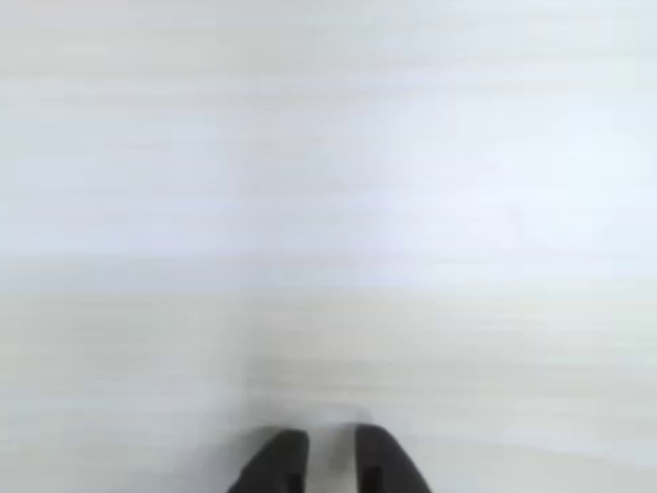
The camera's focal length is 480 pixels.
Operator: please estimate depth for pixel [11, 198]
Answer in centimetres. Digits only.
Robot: 10.8
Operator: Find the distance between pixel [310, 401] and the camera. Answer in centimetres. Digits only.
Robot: 11.0
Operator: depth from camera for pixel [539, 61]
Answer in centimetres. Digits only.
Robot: 12.2
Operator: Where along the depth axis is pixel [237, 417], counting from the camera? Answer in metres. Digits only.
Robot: 0.108
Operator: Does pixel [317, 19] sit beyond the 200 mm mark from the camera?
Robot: No
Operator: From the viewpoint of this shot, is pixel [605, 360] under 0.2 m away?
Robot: Yes
